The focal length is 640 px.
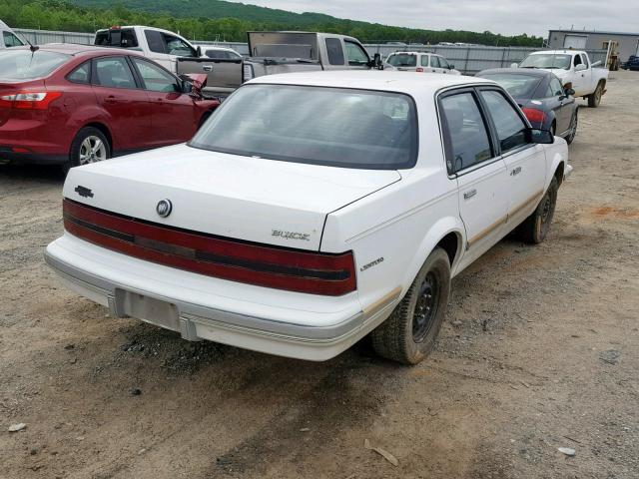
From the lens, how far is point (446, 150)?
380 centimetres

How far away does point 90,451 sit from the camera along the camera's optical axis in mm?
2914

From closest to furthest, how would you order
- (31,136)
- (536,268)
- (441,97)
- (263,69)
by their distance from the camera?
(441,97) → (536,268) → (31,136) → (263,69)

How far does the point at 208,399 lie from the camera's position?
132 inches

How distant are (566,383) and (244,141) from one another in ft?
7.78

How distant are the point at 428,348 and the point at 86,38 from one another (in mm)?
25021

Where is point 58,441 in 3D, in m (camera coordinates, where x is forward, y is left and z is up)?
(2.98, 1.22, -0.94)

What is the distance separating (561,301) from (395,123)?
2160mm

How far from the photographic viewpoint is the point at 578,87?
18266 millimetres

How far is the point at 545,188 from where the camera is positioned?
5758 mm

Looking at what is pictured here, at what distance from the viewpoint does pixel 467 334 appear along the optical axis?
4270 mm

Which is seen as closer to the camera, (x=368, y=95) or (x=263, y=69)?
(x=368, y=95)

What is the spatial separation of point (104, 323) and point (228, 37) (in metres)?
45.3

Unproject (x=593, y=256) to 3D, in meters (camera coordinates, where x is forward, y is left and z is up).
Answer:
(6.04, -2.59, -0.17)

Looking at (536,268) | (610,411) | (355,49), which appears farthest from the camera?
(355,49)

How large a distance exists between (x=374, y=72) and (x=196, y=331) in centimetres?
261

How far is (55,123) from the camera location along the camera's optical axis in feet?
23.4

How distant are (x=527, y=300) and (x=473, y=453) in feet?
7.13

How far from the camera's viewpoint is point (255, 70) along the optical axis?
419 inches

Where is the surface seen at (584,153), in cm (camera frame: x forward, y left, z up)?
(1205, -501, 163)

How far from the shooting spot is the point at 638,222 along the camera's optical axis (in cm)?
731

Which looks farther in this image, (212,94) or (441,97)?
(212,94)

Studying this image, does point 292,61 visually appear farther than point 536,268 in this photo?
Yes
